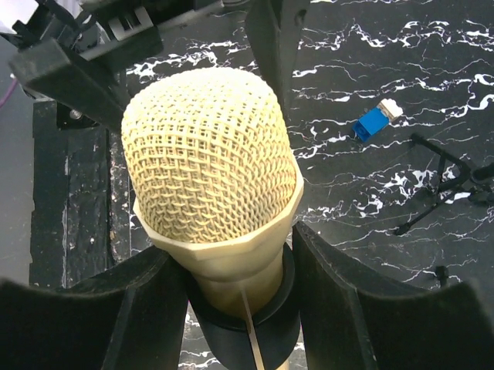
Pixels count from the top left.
Is it the tripod stand or the cream microphone that's closer to the camera?

cream microphone

To pick up the cream microphone, how wide is it across in centimetres? Roughly is fine. Just the number.

6

length the cream microphone please
Give it in centimetres. Roughly is fine. Just the number.

9

